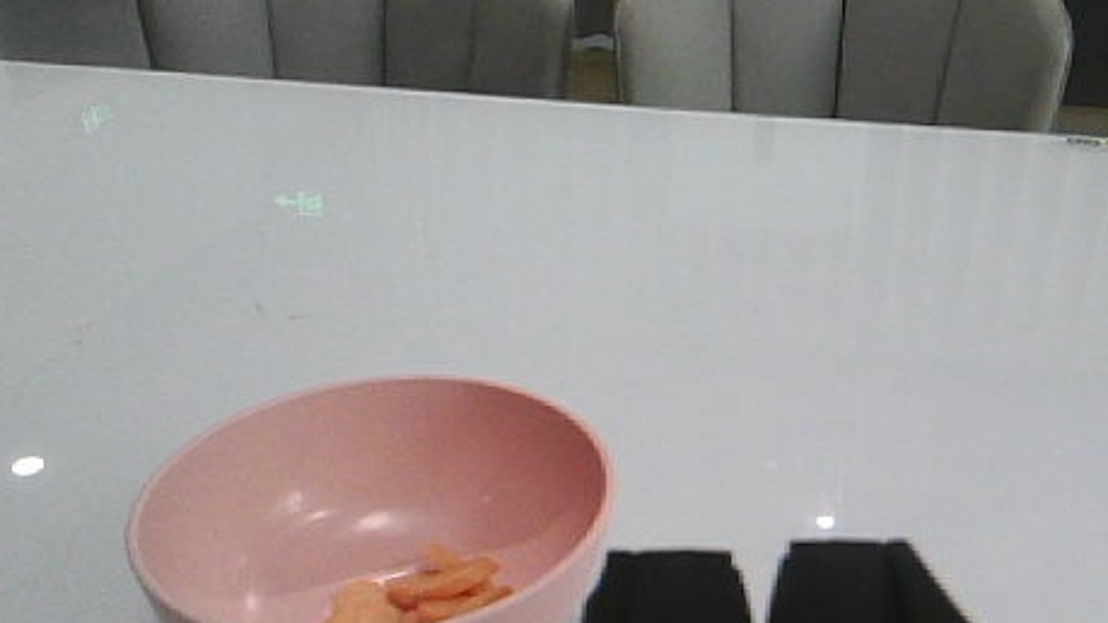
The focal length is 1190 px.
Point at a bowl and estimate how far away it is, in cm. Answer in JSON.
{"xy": [365, 546], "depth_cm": 37.8}
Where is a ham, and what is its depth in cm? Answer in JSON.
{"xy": [418, 595], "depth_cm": 35.8}
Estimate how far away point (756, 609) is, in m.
0.397
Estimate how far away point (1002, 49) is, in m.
1.227
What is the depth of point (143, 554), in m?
0.310
